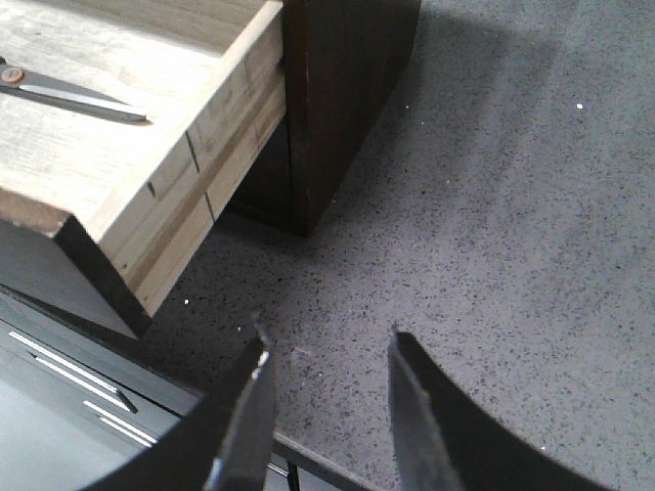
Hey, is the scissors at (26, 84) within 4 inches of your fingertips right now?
Nope.
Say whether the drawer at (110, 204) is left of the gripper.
Yep.
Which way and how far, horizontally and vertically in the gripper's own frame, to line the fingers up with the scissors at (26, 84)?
Left 6.4 inches; up 2.0 inches.
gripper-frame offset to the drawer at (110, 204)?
Left 2.9 inches; up 0.9 inches; forward 2.4 inches.
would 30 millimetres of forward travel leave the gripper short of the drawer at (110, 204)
Yep.
